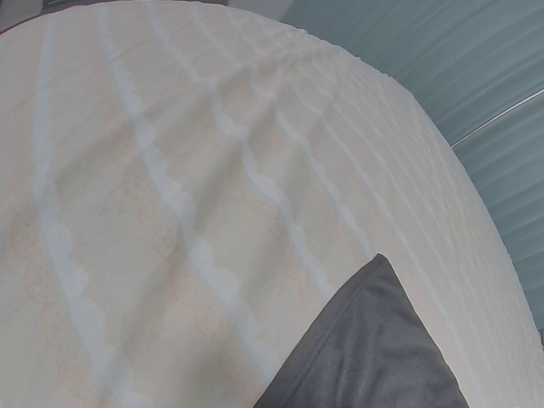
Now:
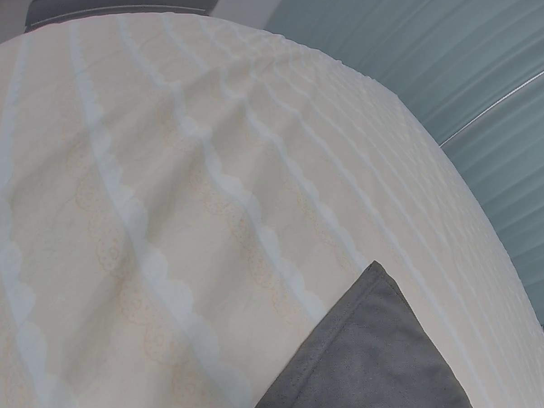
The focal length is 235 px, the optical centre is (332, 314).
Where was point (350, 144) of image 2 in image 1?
[368, 146]
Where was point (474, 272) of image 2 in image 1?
[475, 274]
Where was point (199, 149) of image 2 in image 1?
[237, 149]
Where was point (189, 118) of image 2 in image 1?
[225, 117]
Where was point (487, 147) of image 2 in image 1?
[498, 152]
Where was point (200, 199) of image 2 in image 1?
[239, 196]
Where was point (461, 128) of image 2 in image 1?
[474, 131]
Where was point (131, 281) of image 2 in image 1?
[182, 267]
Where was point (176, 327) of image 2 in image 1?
[223, 308]
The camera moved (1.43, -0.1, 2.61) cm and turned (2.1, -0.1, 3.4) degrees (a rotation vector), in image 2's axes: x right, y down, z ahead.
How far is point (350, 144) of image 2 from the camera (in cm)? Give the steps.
Match in image 1: (368, 146)
Lens distortion: too large to triangulate
Estimated depth ~ 29.2 cm
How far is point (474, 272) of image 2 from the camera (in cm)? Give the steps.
Match in image 1: (475, 274)
Lens distortion: too large to triangulate
Estimated depth ~ 43.4 cm
